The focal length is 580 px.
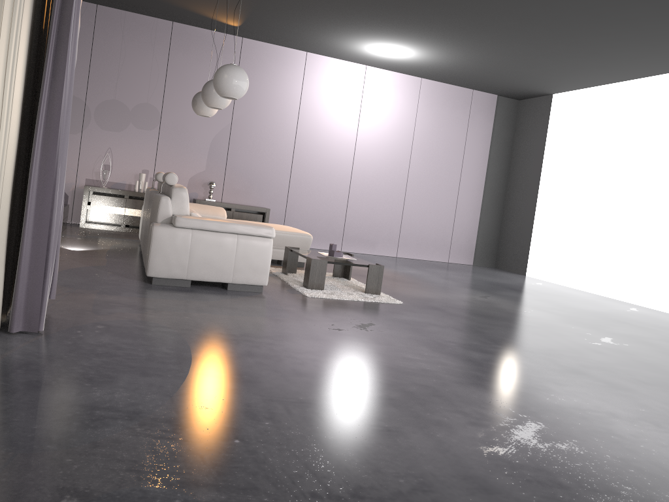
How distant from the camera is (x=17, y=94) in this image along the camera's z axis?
255 centimetres

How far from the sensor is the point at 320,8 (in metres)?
6.74

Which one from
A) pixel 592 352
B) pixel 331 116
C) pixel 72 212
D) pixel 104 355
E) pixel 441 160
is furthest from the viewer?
pixel 441 160

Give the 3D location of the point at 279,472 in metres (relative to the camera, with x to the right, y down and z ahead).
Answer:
(-0.16, 0.74, 1.70)

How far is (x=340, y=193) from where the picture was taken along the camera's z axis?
9246mm

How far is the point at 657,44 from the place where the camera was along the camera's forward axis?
6.41 metres

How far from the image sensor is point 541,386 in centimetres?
301

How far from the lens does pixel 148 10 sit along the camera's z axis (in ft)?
25.6

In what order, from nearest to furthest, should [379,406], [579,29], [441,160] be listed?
[379,406], [579,29], [441,160]

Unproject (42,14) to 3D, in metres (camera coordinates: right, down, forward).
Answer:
(-1.40, -1.00, 2.77)

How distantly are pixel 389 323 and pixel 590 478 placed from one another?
2.19 metres

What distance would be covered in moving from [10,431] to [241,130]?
23.6 ft

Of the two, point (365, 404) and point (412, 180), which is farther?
point (412, 180)

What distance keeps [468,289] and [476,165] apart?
3894 millimetres

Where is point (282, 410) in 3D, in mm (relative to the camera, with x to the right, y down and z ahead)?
(-197, 711, 2193)

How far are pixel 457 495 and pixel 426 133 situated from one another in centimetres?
837

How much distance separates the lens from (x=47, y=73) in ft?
8.55

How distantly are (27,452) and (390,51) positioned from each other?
7430mm

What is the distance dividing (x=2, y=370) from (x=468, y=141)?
8.75 metres

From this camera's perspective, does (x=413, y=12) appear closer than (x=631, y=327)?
No

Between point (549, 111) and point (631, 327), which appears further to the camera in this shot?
point (549, 111)

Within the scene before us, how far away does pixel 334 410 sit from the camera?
226 cm

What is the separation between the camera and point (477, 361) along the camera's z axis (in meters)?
3.35
